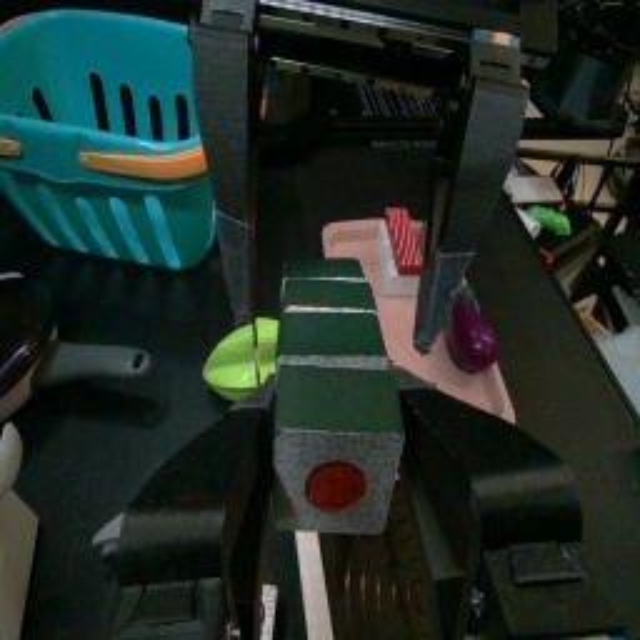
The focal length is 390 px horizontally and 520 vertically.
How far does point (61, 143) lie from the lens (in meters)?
0.31

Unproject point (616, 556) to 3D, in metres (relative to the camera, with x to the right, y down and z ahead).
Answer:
(0.237, 0.141, 0.311)

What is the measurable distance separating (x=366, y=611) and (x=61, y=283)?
37.9cm

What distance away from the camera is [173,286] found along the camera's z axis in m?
0.42

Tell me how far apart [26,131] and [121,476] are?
0.22m

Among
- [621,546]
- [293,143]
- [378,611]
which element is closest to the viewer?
[378,611]

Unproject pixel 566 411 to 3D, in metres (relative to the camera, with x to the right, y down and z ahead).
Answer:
(0.240, 0.065, 0.381)

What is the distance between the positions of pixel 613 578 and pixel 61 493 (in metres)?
0.43

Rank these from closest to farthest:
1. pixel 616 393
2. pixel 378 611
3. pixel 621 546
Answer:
pixel 378 611 < pixel 621 546 < pixel 616 393

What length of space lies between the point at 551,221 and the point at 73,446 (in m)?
0.88

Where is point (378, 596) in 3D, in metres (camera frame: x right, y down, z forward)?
(0.038, 0.135, 0.257)

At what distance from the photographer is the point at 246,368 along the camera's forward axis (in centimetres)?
32.9

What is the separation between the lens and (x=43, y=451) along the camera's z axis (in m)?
0.31

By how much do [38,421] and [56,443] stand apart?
0.03 metres

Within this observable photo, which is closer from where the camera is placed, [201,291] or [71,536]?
[71,536]

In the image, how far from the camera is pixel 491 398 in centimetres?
37.5

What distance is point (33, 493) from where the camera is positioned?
0.29 meters

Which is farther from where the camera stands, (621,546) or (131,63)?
(131,63)

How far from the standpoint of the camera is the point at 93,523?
0.945 ft

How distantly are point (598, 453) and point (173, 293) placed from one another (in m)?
0.43

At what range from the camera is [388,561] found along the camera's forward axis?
26.8 centimetres

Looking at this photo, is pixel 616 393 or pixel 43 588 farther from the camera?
pixel 616 393

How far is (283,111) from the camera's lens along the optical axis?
1.888 feet
